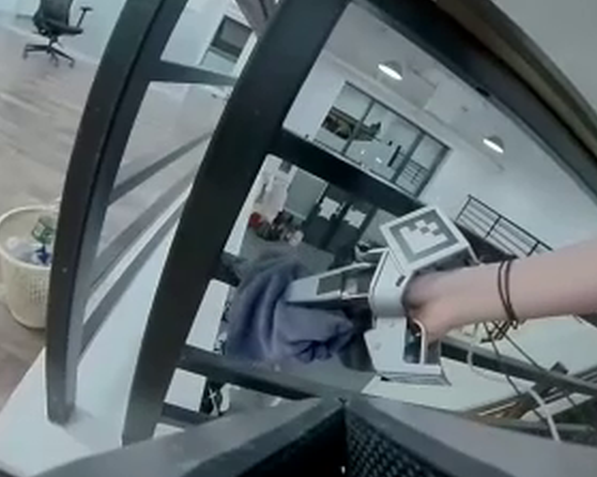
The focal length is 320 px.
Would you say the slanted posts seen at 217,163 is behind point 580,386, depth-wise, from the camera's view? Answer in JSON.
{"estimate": false}
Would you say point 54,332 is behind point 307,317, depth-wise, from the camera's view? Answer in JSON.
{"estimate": true}
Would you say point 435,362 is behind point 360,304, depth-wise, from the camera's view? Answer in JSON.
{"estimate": false}
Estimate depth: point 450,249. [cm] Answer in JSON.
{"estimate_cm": 28.7}
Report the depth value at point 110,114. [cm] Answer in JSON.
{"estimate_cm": 32.0}
